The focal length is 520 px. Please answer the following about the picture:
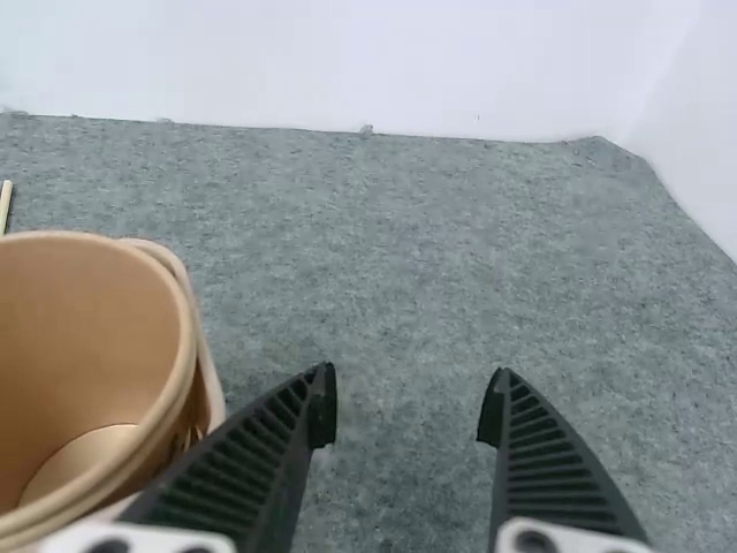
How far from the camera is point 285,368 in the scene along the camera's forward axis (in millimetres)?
306

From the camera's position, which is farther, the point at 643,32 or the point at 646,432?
the point at 643,32

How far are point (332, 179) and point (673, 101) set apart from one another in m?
0.356

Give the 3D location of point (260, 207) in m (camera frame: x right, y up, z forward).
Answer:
(-0.080, 0.054, 0.406)

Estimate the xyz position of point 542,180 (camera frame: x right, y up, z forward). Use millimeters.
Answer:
(165, 88, 480)

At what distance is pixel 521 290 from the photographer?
1.228 ft

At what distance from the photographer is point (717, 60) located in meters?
0.476

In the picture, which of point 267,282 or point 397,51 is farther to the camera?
point 397,51

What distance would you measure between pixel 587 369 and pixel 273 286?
0.688 ft

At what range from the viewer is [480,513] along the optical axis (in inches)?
10.26

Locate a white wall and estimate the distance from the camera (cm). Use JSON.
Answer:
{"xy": [347, 59], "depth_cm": 48.0}

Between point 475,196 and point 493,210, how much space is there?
0.073 ft

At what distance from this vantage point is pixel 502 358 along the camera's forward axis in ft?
1.079

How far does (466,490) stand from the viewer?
0.877ft

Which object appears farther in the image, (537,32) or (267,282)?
(537,32)

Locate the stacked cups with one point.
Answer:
(81, 346)

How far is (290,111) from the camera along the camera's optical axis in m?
0.504

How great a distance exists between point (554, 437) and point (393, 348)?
22.1cm

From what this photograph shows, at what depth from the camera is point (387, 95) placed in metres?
0.510
